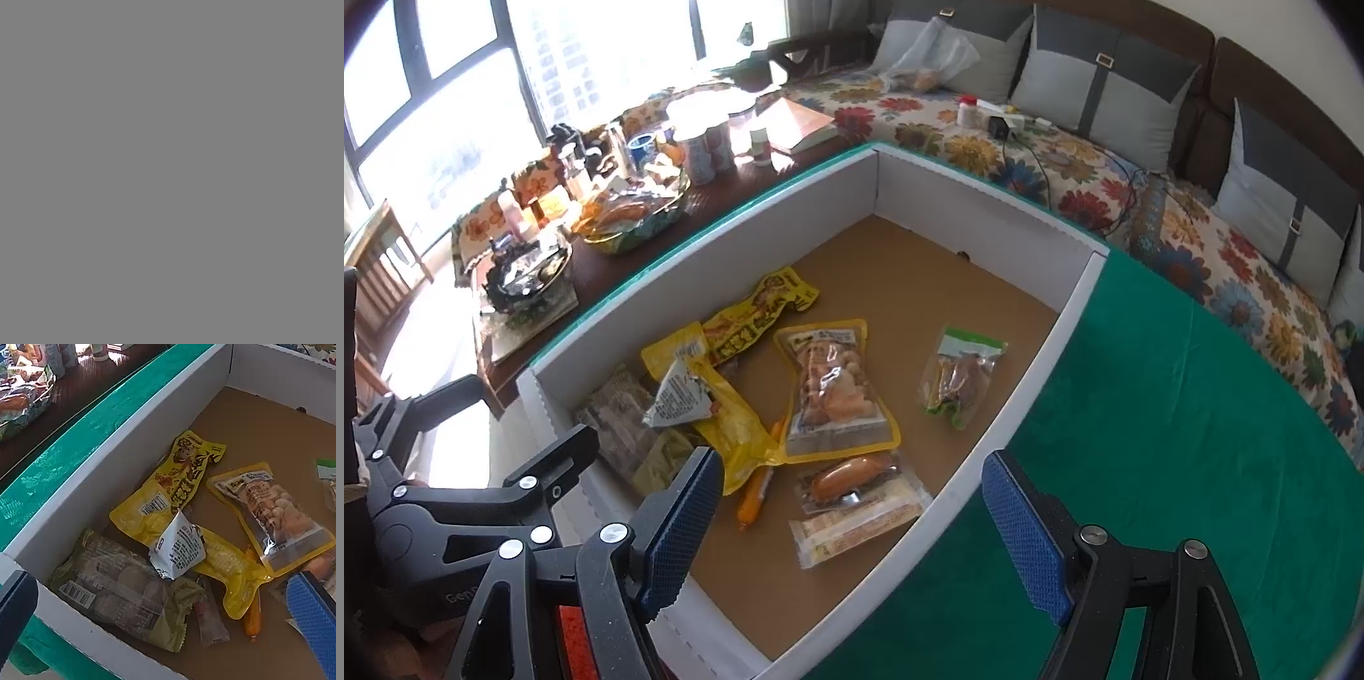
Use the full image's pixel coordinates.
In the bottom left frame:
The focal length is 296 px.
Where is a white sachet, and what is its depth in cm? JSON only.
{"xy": [178, 547], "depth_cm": 23.9}
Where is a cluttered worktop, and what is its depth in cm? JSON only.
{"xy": [80, 383], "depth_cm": 68.3}
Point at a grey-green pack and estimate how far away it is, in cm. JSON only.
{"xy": [109, 585], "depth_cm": 24.0}
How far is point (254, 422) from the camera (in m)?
0.445
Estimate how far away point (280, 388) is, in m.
0.458
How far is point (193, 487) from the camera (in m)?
0.356
